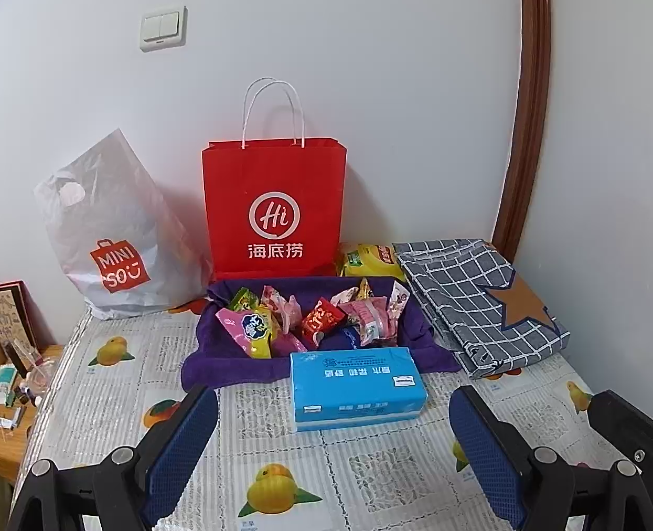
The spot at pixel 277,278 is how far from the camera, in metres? Somewhere near 0.578 metres.
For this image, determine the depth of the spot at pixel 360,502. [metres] About 0.264 metres.
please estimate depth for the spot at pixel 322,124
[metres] Looks like 0.587 metres.
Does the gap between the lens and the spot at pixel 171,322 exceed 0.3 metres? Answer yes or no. Yes
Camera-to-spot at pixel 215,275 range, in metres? 0.564 metres from the camera.
